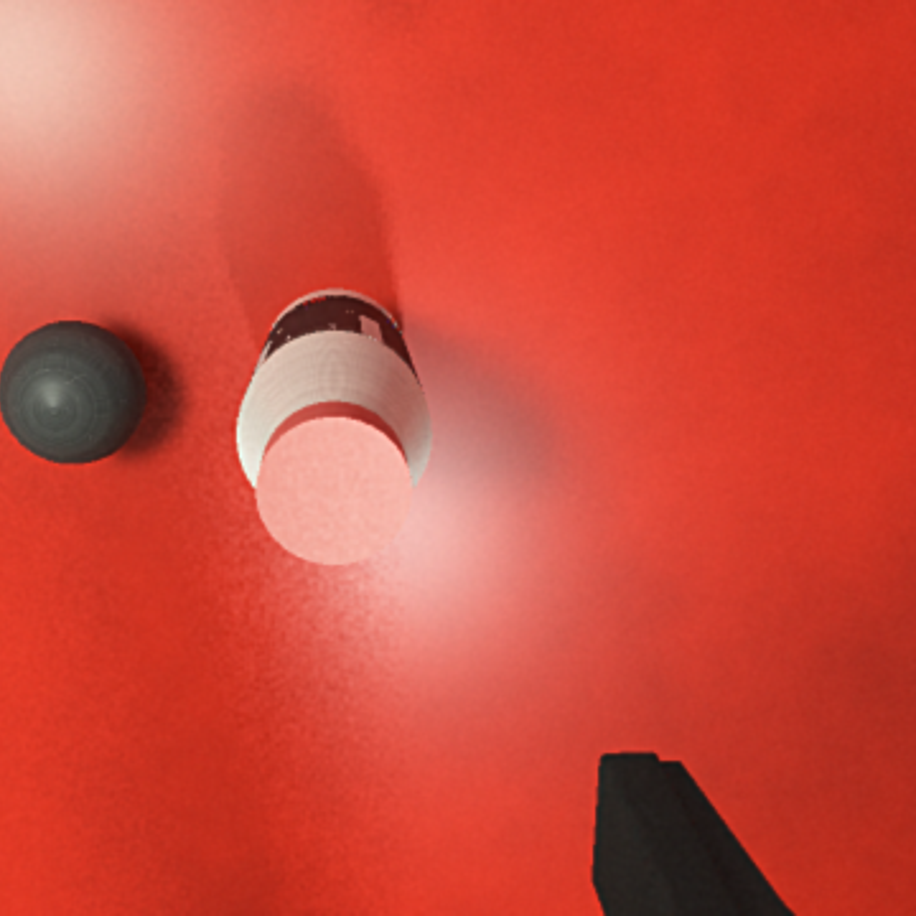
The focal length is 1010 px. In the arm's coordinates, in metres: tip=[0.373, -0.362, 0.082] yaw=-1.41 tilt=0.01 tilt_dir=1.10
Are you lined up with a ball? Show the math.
Ball: at (72, 393)
Going straight down, the gripper lands at: (288, 550)
Error right in the picture ≈ -0.063 m
Error up in the picture ≈ 0.012 m
Picture right, in the arm's axes = (cos(yaw), sin(yaw)) = (cos(-1.41), sin(-1.41)) = (0.160, -0.987)
Picture up, in the arm's axes = (-sin(yaw), cos(yaw)) = (0.987, 0.160)
Move = error right · picture right + error up · picture up = -0.063 · (0.160, -0.987) + 0.012 · (0.987, 0.160) = (0.002, 0.064) m
New position = tip + move = (0.373, -0.362) + (0.002, 0.064) = (0.375, -0.298) m
Distance to move = √(0.002² + 0.064²) = 0.064 m
Lined up (within 0.02 m)? 0.064 ≥ 0.02, so no
